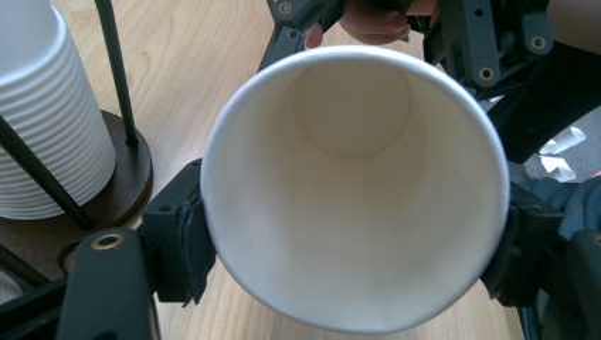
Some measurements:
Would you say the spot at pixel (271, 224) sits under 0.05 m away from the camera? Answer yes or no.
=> no
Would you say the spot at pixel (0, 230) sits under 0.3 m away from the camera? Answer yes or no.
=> yes
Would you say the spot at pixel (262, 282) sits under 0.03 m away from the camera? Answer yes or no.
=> no
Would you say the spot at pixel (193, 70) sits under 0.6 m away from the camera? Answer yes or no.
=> yes
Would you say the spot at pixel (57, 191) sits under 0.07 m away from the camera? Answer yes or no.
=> no
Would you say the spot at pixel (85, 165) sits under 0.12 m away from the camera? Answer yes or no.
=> no
